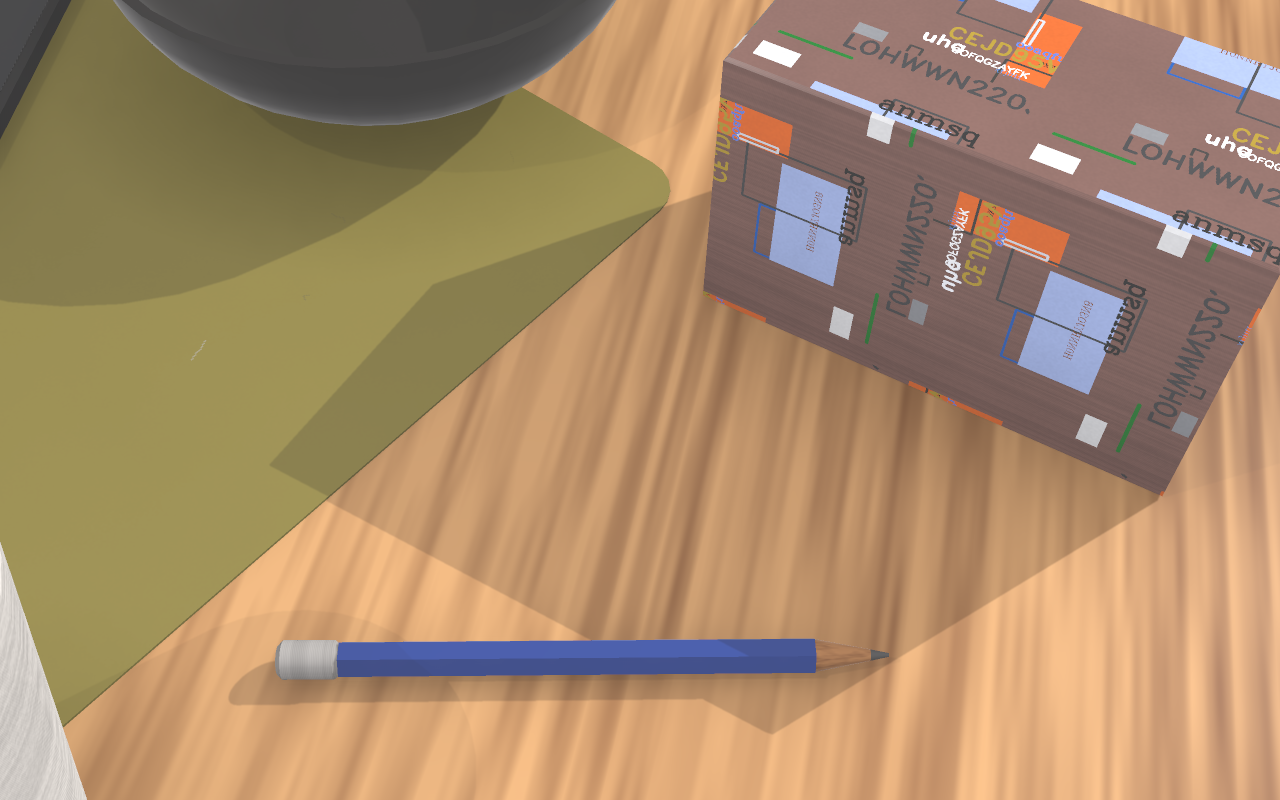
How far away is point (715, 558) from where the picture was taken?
32.7 centimetres

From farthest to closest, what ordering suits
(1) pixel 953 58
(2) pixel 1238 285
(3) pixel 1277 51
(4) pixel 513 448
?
(3) pixel 1277 51, (4) pixel 513 448, (1) pixel 953 58, (2) pixel 1238 285

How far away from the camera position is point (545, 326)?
367mm

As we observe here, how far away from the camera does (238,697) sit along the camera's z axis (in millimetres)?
304

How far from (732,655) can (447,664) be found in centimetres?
5.8

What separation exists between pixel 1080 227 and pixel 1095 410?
0.051 m

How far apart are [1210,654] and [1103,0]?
0.224 meters

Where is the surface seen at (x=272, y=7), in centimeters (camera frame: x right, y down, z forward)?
(-10.7, -11.4, 43.3)

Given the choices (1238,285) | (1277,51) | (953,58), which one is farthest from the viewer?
(1277,51)

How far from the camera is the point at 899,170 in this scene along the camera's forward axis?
312mm

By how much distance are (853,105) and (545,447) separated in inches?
4.10

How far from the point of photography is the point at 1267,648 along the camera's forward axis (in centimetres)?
31.7

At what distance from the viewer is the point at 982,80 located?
31.3 cm

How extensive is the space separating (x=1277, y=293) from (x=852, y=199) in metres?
0.130

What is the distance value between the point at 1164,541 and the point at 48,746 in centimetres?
23.3

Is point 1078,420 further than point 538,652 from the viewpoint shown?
Yes

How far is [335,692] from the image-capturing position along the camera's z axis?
305mm

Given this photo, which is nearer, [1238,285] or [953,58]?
[1238,285]

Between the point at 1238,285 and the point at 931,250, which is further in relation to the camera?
the point at 931,250

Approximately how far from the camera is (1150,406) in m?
0.322

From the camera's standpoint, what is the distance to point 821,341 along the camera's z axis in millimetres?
363

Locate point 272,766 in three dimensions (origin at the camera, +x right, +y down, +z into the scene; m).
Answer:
(-0.073, 0.072, 0.295)

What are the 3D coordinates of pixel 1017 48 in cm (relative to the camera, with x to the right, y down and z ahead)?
(8.1, -7.5, 32.0)
